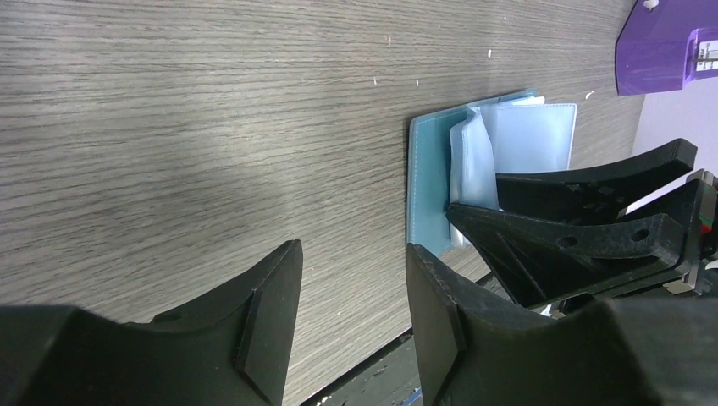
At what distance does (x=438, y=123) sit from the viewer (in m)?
0.227

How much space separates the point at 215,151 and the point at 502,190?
0.191 metres

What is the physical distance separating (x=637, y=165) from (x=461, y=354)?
196 millimetres

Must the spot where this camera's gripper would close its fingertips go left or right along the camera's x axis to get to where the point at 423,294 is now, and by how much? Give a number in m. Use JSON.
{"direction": "right", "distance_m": 0.022}

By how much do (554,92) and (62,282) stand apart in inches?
15.29

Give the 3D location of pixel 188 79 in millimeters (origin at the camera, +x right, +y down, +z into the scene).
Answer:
(-61, -44, 129)

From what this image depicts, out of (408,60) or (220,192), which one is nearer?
(220,192)

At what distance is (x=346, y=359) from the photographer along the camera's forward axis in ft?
0.748

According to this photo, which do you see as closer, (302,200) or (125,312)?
(125,312)

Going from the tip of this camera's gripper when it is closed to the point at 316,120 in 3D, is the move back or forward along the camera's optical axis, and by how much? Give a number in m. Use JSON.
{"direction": "forward", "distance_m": 0.021}

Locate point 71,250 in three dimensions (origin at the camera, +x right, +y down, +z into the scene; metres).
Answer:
(-0.093, 0.015, 0.118)

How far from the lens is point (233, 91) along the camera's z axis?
14.1 centimetres

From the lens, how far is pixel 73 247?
11.8cm

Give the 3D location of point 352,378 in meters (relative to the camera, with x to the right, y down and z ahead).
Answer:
(-0.004, 0.114, 0.238)

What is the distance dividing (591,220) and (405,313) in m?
0.135

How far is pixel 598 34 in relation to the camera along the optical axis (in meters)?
0.389

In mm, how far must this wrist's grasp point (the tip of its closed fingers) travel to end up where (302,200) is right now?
41

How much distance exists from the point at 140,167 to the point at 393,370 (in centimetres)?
21.9

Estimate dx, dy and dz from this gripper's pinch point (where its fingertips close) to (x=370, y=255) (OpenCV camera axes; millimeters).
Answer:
(10, 13, 70)

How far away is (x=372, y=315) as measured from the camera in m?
0.235

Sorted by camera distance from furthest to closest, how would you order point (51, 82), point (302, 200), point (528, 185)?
point (528, 185) → point (302, 200) → point (51, 82)

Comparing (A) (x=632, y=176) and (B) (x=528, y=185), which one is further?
(B) (x=528, y=185)

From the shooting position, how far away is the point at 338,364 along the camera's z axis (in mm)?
223

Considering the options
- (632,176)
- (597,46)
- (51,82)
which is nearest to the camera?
(51,82)

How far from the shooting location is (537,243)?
20.0cm

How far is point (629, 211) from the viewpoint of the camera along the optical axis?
0.678ft

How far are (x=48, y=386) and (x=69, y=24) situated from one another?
4.50 inches
